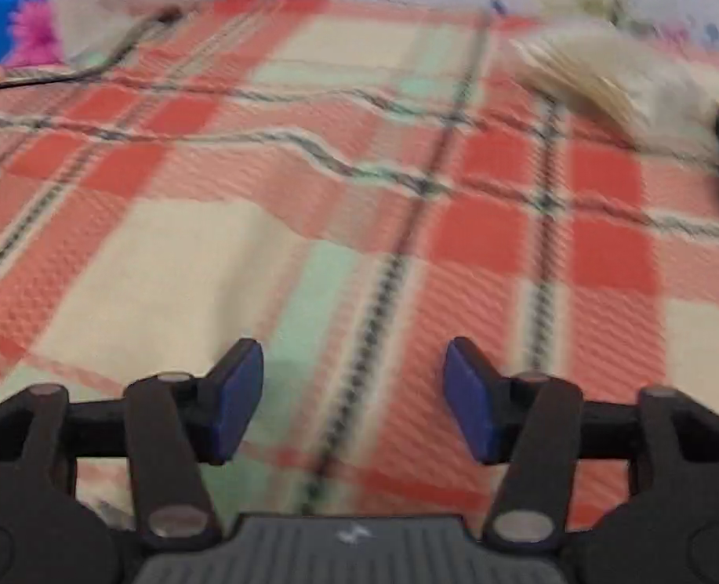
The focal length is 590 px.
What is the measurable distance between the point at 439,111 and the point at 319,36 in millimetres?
112

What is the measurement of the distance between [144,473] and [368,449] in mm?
79

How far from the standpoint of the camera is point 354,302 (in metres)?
0.179

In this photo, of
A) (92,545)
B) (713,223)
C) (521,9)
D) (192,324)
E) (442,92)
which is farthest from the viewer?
(521,9)

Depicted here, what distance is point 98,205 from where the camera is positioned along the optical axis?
209 millimetres

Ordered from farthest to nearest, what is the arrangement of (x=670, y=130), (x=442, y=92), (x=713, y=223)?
(x=442, y=92) > (x=670, y=130) > (x=713, y=223)

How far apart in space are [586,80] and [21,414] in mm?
244

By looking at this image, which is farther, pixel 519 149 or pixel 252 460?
pixel 519 149

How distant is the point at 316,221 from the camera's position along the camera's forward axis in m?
0.203

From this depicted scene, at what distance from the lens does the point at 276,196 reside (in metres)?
0.210

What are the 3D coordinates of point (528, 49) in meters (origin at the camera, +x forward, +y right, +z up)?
(0.243, 0.078, 0.109)

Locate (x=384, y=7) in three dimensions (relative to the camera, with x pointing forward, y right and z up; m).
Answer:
(0.352, 0.017, 0.185)

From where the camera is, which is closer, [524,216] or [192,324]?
[192,324]

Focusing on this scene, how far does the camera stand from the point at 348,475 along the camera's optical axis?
5.42 inches

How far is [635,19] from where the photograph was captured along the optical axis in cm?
33.9

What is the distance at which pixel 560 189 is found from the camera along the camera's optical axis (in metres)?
0.212

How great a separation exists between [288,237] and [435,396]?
0.077m

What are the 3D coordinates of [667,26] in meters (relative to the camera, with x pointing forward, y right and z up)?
(0.334, 0.216, 0.177)

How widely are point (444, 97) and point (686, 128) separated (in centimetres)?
12.0

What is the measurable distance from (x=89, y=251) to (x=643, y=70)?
24.3 cm

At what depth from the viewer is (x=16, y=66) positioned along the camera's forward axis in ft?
0.978

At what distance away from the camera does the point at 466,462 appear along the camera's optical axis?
0.458 feet
